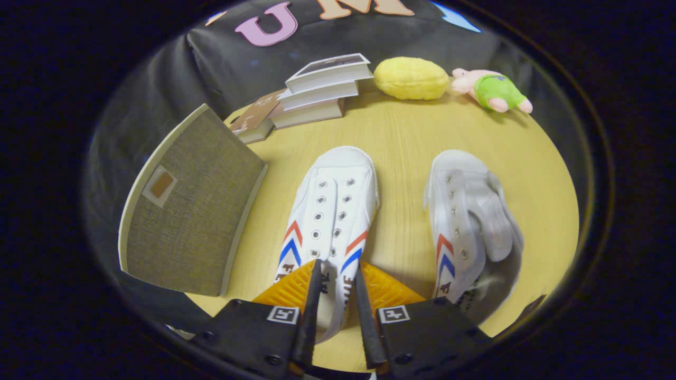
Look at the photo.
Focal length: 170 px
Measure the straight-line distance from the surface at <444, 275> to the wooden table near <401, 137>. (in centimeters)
As the crow flies, the surface at <444, 275> to the wooden table near <401, 137> is 23 centimetres.
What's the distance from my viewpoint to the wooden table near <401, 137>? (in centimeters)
Along the camera's viewing axis, the wooden table near <401, 137> is 25 centimetres out.
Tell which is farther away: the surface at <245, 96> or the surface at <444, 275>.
Seen from the camera, of the surface at <245, 96> and the surface at <444, 275> the further one is the surface at <245, 96>.
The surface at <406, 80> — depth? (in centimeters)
The estimated depth of the surface at <406, 80> from the camera is 24 centimetres.
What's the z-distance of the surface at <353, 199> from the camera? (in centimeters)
The camera is separated from the surface at <353, 199> by 16 centimetres.
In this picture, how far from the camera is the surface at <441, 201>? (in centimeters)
From where the picture was taken, the surface at <441, 201> is about 13 centimetres away.
